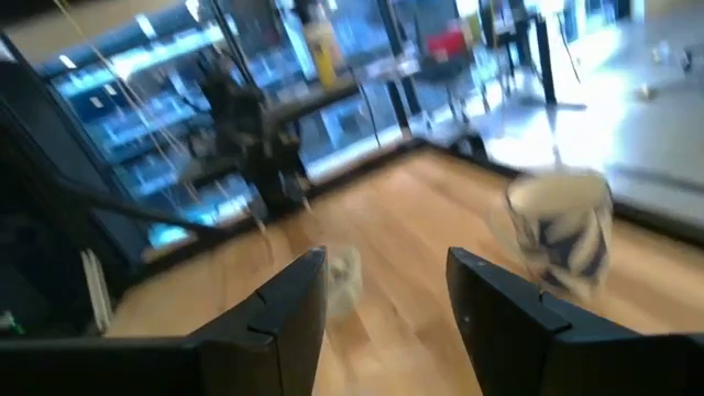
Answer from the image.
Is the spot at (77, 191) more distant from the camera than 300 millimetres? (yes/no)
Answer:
Yes.
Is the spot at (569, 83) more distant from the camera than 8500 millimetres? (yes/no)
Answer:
No.
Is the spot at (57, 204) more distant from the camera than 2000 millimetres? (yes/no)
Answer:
No.
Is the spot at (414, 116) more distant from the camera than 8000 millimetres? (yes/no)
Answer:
No.
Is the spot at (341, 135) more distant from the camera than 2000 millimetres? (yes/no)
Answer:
Yes.
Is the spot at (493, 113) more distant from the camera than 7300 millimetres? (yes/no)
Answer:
No.
